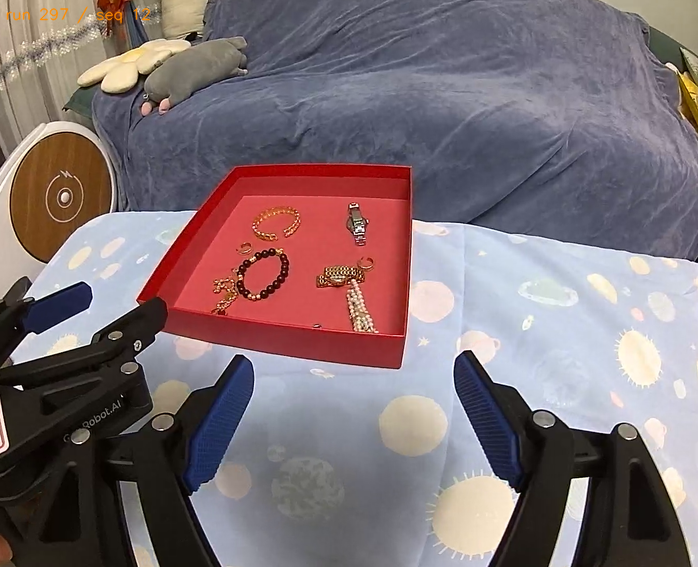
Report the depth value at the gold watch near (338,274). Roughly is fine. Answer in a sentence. Measured from the camera, the gold watch near (338,274) is 0.31 metres away.
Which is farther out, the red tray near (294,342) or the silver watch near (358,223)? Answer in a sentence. Ranking the red tray near (294,342) and the silver watch near (358,223) by depth, the farther comes out as the silver watch.
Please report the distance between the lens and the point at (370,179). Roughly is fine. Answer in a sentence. The distance from the camera to the point at (370,179) is 0.39 metres.
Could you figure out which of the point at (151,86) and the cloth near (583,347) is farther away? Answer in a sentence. Comparing how far the point at (151,86) and the cloth near (583,347) are from the camera, the farther is the point at (151,86).
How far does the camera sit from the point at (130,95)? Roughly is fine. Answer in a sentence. Along the camera's viewing axis, the point at (130,95) is 0.82 metres out.
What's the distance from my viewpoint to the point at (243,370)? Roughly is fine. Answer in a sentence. As far as I can tell, the point at (243,370) is 0.10 metres from the camera.
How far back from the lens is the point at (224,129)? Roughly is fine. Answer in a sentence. The camera is separated from the point at (224,129) by 0.78 metres.
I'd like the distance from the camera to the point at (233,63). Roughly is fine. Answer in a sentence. The camera is separated from the point at (233,63) by 0.96 metres.
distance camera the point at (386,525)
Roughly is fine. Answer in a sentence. The range from the camera to the point at (386,525) is 0.17 metres.
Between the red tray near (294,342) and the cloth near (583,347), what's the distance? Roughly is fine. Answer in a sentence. The actual distance between the red tray near (294,342) and the cloth near (583,347) is close to 0.26 metres.
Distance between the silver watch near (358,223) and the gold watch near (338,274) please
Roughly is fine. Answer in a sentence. A straight line from the silver watch near (358,223) to the gold watch near (338,274) would be 0.08 metres long.
